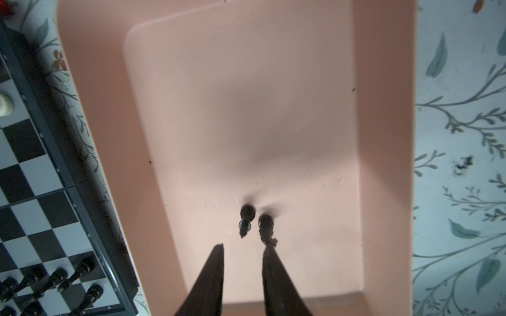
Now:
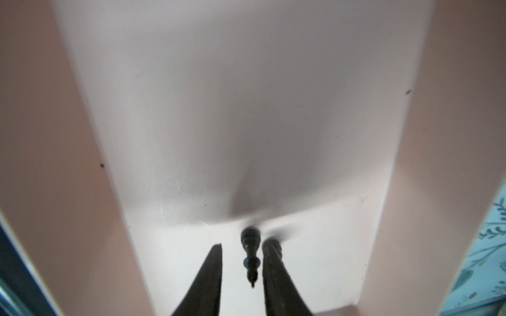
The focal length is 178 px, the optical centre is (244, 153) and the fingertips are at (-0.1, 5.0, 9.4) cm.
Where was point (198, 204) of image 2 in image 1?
[209, 186]
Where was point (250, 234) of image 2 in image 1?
[246, 208]
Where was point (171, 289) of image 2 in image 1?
[194, 256]
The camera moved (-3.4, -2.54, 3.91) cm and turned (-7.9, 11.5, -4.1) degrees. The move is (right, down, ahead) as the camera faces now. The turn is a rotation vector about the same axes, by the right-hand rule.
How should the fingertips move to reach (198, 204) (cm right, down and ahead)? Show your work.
Same point in image 1: (209, 186)
Lens distortion: small
Without the rotation = (209, 186) rotated by (7.9, -11.5, 4.1) degrees = (169, 158)
Shift in y = 158 - 204 = -46 px
Pixels from centre = 158 - 153 = 5 px
Depth = (focal length * move down - pixels from centre * move ahead) / shift = (178 * (-2.54) - 5 * 3.91) / (-46) = (-452.12 - 19.55) / (-46) = -471.67 / (-46) = 10.3 cm
Right of the camera ~ -2.6 cm
Down from the camera ~ 2.7 cm
From the fingertips = (right, down, depth) - fingertips = (-2.6, 2.7, 10.3) - (-0.1, 5.0, 9.4) = (-2.5, -2.3, 0.9) cm
If I closed now, would that point be between the fingertips? no
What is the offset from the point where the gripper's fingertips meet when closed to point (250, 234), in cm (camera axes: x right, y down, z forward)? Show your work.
Same point in image 1: (246, 208)
Lens distortion: small
Without the rotation = (246, 208) rotated by (7.9, -11.5, 4.1) degrees = (207, 182)
Shift in y = 182 - 234 = -52 px
Pixels from centre = 182 - 153 = 29 px
Depth = (focal length * move down - pixels from centre * move ahead) / shift = (178 * (-2.54) - 29 * 3.91) / (-52) = (-452.12 - 113.39) / (-52) = -565.51 / (-52) = 10.9 cm
Right of the camera ~ 0.4 cm
Down from the camera ~ 4.7 cm
From the fingertips = (right, down, depth) - fingertips = (0.4, 4.7, 10.9) - (-0.1, 5.0, 9.4) = (0.5, -0.3, 1.5) cm
If I closed now, would that point be between the fingertips? maybe
